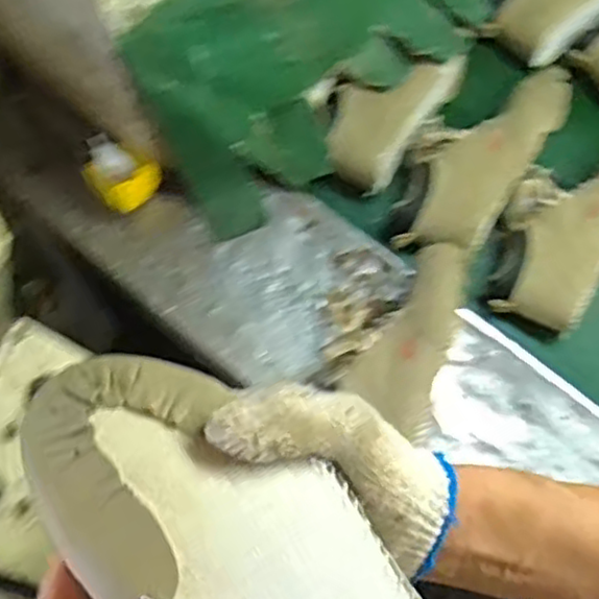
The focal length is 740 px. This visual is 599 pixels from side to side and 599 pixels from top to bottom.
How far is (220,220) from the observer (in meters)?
0.885

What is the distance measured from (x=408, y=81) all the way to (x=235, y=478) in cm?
75.1

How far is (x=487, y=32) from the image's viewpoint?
40.19 inches

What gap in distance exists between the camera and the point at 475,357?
0.841m

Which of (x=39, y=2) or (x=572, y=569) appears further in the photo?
(x=39, y=2)

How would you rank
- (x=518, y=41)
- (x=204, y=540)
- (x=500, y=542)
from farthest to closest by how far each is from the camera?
(x=518, y=41)
(x=500, y=542)
(x=204, y=540)

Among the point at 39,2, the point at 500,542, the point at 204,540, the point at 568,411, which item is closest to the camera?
the point at 204,540

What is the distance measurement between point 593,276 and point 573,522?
56.3cm

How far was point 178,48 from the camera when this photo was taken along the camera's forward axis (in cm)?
74.3

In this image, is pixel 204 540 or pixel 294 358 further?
pixel 294 358

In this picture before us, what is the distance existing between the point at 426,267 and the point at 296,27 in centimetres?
32.0

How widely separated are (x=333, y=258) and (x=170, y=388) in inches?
22.84

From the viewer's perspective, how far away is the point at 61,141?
99.7cm

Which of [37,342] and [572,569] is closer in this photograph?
[572,569]

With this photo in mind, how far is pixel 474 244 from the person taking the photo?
875 mm

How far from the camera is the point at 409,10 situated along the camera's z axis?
92.0 cm

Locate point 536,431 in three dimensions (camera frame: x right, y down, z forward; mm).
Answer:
(264, 147, 824)

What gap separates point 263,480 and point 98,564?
0.236ft

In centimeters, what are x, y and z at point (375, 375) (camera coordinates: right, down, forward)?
(7.9, 7.9, 76.9)

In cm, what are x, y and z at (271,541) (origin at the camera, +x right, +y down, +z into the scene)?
(-1.1, 9.8, 30.1)

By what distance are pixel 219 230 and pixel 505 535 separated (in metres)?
0.605

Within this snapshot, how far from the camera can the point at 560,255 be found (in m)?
0.846

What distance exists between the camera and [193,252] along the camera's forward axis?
89.4cm
